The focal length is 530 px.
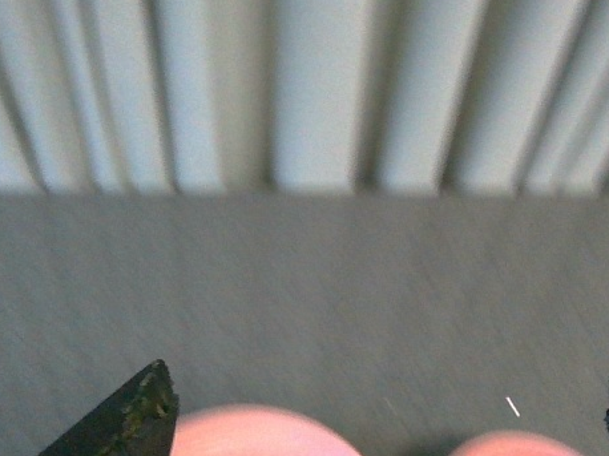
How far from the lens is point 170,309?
0.49m

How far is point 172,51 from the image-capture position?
0.51m

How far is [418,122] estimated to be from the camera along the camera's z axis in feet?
1.92

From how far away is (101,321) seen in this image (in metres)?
0.47

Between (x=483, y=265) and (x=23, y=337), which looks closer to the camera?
(x=23, y=337)

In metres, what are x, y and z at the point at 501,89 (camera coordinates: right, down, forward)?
(0.214, -0.150, 0.570)

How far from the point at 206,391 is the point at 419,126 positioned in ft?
1.18

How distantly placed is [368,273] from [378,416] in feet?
0.57

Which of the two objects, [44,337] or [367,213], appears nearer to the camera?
[44,337]

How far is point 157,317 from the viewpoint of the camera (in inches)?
18.95

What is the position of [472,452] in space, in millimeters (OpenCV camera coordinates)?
(109, 145, 330)

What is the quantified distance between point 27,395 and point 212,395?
139 millimetres

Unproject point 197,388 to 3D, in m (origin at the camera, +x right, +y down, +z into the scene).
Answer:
(-0.085, 0.128, 0.421)

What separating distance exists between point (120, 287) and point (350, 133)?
292mm

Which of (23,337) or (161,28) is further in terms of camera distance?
(161,28)

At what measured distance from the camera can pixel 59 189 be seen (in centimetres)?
59.7

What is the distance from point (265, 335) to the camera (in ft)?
1.55

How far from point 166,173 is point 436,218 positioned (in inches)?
12.63

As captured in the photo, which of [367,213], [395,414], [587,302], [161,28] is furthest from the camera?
[367,213]

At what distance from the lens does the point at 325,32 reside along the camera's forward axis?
1.687 ft

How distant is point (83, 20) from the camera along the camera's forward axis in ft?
1.59

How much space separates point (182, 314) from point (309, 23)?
29.6 centimetres

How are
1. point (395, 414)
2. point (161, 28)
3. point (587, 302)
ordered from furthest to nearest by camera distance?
point (587, 302)
point (161, 28)
point (395, 414)
